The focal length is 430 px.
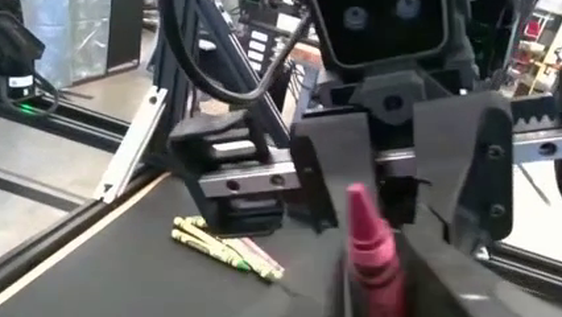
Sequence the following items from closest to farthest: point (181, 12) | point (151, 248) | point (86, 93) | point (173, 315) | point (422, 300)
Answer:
point (422, 300) → point (173, 315) → point (151, 248) → point (181, 12) → point (86, 93)

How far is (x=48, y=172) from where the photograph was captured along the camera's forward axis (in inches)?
80.32

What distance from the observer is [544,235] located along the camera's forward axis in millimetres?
2646

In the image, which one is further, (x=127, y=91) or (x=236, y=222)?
(x=127, y=91)

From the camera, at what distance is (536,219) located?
2836 millimetres

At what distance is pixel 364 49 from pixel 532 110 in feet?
0.202

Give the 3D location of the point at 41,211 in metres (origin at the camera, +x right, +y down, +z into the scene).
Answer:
(-0.920, 0.210, 1.759)

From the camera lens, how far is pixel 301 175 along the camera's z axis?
146mm

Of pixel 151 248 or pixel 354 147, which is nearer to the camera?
pixel 354 147

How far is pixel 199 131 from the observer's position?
0.177 m

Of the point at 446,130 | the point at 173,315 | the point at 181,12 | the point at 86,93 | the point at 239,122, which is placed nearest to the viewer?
the point at 446,130

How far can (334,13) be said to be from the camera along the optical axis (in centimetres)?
14.4

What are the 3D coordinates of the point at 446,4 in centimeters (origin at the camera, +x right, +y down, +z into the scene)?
(5.5, -5.1, 13.7)

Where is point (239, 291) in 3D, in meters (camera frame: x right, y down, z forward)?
(-0.038, 0.126, 0.408)

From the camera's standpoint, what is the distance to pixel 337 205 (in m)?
0.136

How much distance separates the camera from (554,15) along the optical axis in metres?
4.301

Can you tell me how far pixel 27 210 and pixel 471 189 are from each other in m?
1.926

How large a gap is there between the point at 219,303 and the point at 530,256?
42.8 cm

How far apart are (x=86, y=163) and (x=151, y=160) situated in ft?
5.871

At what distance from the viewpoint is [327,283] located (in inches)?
3.00

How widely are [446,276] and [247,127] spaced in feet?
0.389

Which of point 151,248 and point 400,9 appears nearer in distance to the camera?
point 400,9

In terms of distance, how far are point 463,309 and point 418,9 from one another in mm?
107
